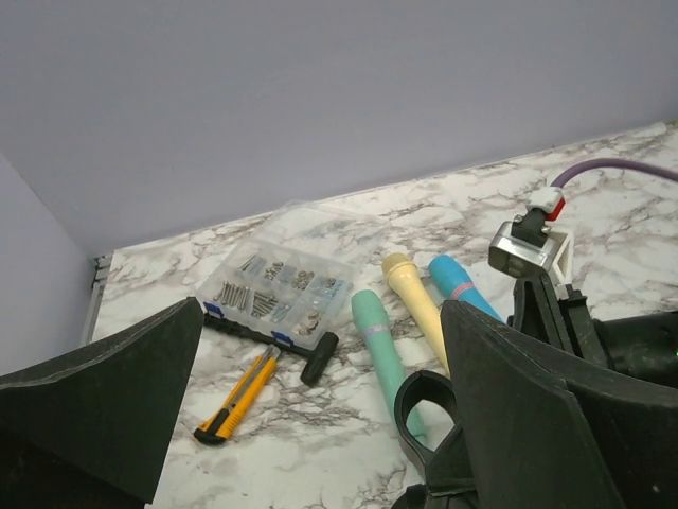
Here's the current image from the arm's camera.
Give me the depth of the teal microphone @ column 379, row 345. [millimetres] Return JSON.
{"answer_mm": 508}
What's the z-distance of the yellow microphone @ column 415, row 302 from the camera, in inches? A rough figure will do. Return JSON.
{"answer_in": 22}
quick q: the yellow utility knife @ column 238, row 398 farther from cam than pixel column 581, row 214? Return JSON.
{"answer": false}
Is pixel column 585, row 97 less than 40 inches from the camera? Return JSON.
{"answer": true}
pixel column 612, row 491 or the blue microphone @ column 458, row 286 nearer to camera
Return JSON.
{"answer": "pixel column 612, row 491"}
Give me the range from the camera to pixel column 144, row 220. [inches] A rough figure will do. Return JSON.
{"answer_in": 29}
